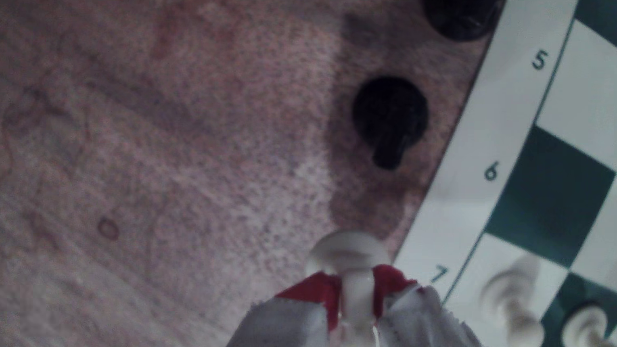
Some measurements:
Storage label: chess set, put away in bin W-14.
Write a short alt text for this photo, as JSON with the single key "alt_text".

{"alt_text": "A gripper holding a white piece beside a green and white chessboard, with dark pieces on the table."}

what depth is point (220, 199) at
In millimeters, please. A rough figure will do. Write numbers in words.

one hundred fifty-one millimetres

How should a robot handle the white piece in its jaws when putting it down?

It should lower the piece gently and keep it upright until its base rests flat before opening the jaws.

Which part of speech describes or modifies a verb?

An adverb

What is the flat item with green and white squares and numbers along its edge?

It is a chessboard.

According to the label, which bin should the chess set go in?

The chess set should go in bin W-14.

